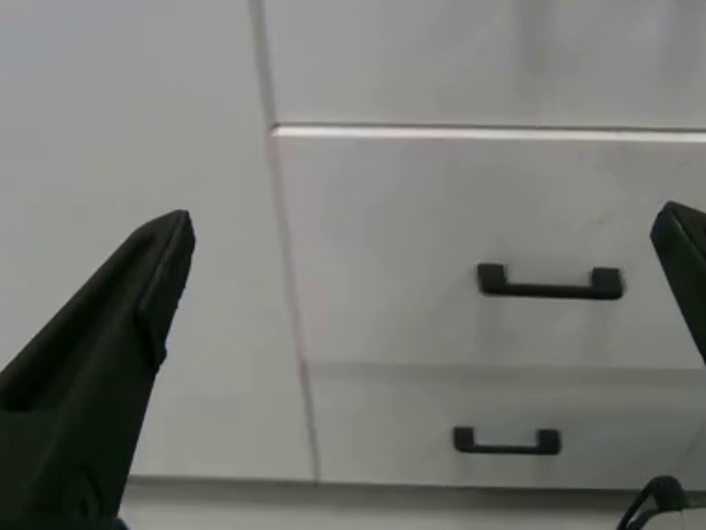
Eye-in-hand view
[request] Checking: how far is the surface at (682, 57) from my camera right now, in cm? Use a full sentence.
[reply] The z-distance from the camera to the surface at (682, 57) is 33.6 cm.
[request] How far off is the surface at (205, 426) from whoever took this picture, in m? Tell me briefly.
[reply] The surface at (205, 426) is at a depth of 0.570 m.
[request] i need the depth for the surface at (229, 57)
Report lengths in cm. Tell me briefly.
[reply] The surface at (229, 57) sits 35.0 cm from the camera.
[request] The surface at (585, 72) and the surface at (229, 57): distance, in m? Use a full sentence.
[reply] The vector from the surface at (585, 72) to the surface at (229, 57) has a length of 0.203 m.
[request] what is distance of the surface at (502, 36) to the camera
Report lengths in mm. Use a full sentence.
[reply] The surface at (502, 36) has a depth from the camera of 334 mm.
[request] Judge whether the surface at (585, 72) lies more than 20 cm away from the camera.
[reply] Yep
